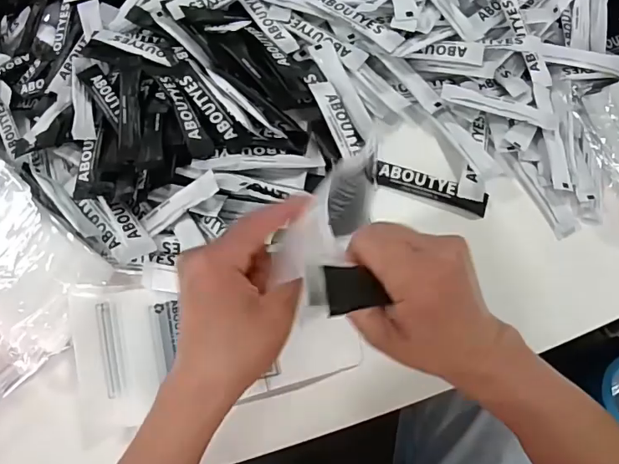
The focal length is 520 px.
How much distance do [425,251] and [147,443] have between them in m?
0.189

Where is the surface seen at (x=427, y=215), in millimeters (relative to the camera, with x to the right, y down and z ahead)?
(111, -17, 477)

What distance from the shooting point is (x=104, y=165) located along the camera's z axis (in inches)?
18.47

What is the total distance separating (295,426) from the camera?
39.2 centimetres

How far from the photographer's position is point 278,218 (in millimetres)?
299

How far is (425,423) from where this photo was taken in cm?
52.7

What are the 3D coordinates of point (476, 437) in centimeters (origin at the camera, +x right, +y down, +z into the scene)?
(17.5, 20.8, 48.0)

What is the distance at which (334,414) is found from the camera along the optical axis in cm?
39.8

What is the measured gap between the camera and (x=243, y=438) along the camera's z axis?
386 mm

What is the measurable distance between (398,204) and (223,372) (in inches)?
10.61

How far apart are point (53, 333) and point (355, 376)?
275 mm

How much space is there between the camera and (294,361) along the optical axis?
1.390ft

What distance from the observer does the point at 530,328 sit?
433 mm

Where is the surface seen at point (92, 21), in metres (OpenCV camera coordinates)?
(-0.240, -0.248, 0.512)

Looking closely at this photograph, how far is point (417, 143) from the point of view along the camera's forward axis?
0.495 metres
